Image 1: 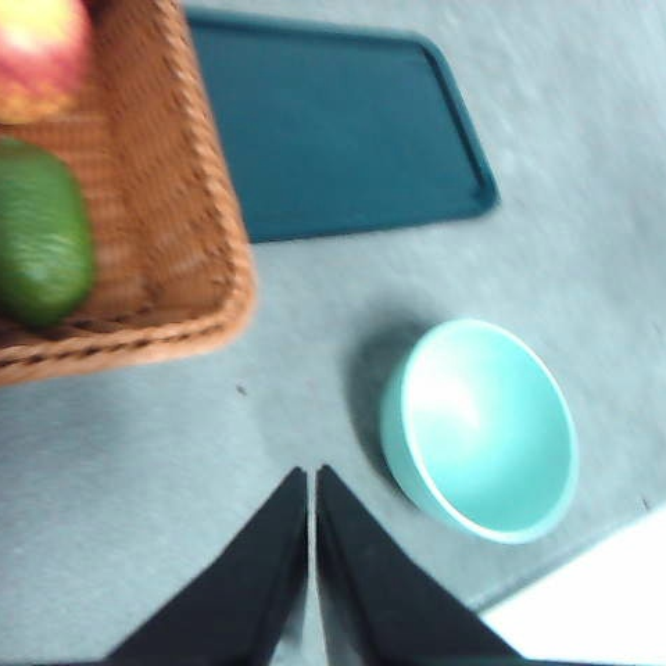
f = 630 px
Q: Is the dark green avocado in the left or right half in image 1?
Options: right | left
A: left
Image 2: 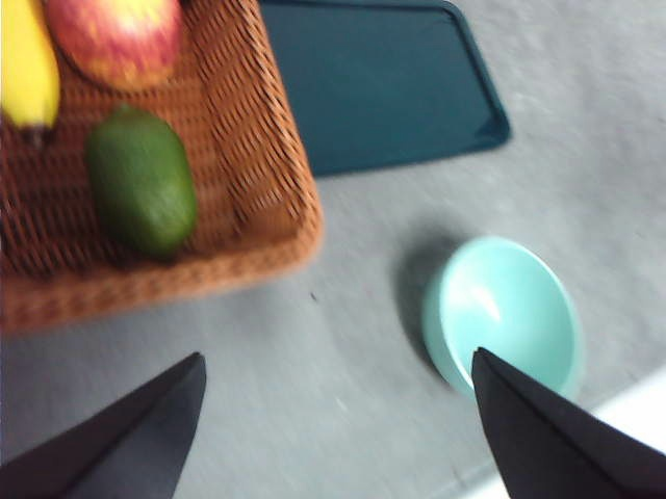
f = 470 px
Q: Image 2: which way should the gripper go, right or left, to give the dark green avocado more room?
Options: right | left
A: right
